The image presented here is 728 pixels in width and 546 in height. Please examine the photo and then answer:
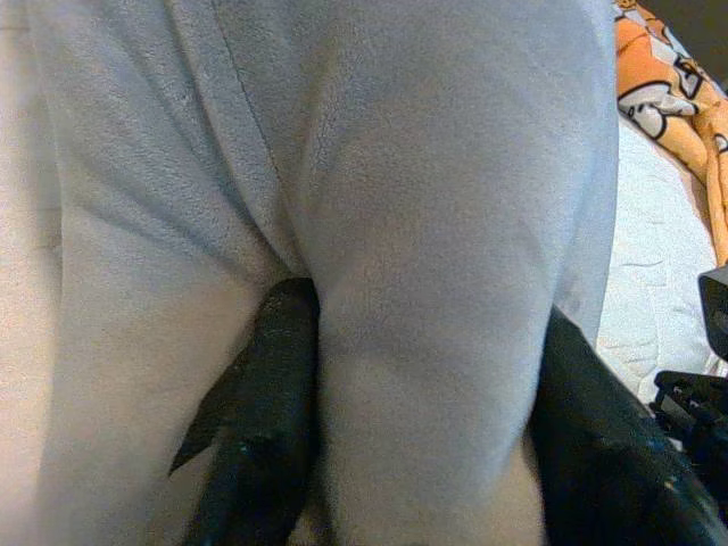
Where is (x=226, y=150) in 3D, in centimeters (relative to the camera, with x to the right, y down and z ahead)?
(-2.6, -2.4, 8.7)

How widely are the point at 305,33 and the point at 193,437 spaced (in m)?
0.064

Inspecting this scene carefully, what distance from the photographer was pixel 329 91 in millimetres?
74

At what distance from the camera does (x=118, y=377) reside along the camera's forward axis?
0.295ft

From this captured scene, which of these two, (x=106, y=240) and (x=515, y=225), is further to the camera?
(x=106, y=240)

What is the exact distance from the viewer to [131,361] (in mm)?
91

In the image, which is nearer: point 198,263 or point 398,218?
point 398,218

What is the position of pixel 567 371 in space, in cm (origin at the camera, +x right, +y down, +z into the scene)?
(2.8, 1.3, 6.5)

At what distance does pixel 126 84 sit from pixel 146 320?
45 mm

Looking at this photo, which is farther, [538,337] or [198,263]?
[198,263]

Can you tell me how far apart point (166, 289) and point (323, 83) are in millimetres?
52

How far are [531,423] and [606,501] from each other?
0.013 meters

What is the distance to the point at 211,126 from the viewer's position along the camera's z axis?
3.44 inches

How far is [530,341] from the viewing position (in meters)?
0.064

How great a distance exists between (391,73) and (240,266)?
1.93 inches

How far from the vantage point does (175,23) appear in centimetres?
8.0

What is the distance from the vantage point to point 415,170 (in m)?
0.067

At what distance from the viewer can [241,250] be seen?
9.5 centimetres

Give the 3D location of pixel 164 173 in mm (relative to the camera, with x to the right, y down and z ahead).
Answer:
(-39, -20, 90)

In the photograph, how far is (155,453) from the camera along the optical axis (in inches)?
3.29

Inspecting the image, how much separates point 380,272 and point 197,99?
5.0 cm
